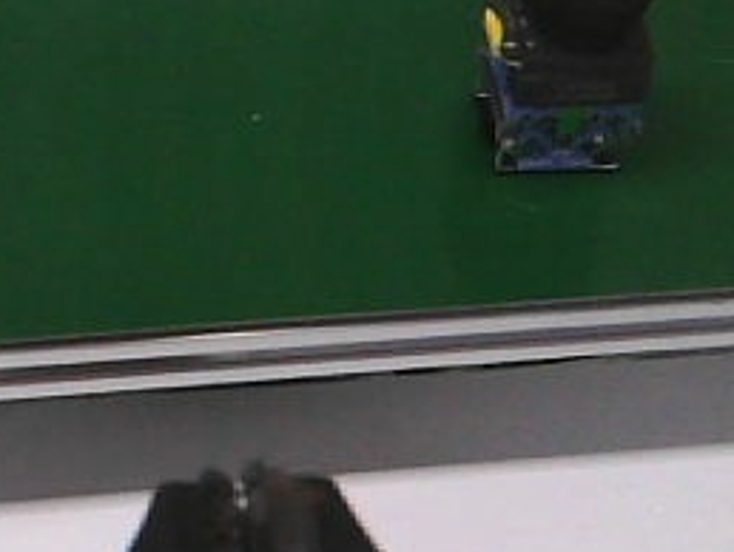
the depth at the point at column 667, row 419?
(A) 26.3 centimeters
(B) 40.3 centimeters
-> (B)
what depth is the point at column 83, row 473 at
(A) 18.9 centimeters
(B) 36.6 centimeters
(C) 9.8 centimeters
-> (B)
Camera-to-point at column 49, row 345 range?
(A) 43.5 centimeters
(B) 30.8 centimeters
-> (B)
Guess how far the point at column 470, row 505 is from the lens.
(A) 9.8 centimeters
(B) 37.6 centimeters
(C) 19.2 centimeters
(D) 73.7 centimeters
-> (B)
